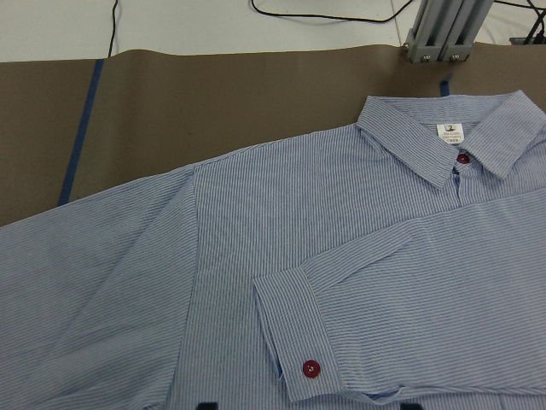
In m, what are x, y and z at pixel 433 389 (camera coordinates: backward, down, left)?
(-0.310, 0.147, -0.126)

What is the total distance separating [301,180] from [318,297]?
11.7 cm

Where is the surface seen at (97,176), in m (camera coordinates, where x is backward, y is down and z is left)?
(-0.403, -0.028, 0.180)

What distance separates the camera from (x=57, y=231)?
1.244 ft

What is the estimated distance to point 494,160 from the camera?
0.397 m

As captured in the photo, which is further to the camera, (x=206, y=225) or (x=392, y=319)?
(x=206, y=225)

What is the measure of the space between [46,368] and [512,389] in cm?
37.7

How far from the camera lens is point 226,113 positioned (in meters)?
0.432

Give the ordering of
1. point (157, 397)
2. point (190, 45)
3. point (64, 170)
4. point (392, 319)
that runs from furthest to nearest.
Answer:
point (190, 45) → point (64, 170) → point (392, 319) → point (157, 397)

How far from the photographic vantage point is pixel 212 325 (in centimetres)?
33.6

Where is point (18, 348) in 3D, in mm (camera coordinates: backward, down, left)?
(-335, 123, 218)

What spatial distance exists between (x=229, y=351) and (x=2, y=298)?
0.212 meters

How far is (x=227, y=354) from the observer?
326 mm

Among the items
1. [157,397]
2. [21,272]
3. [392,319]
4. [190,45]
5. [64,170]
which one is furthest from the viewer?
[190,45]

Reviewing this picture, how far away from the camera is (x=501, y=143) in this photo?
40.5 cm

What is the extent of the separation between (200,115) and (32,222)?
0.649 feet

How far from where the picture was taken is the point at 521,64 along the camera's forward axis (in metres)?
0.448

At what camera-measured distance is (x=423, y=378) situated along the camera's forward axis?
0.314 metres

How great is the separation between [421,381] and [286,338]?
0.112 metres

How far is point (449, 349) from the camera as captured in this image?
32.2 centimetres

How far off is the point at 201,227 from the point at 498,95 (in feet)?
1.146

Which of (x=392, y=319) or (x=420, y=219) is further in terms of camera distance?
(x=420, y=219)

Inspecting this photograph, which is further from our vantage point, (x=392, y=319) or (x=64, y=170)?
(x=64, y=170)
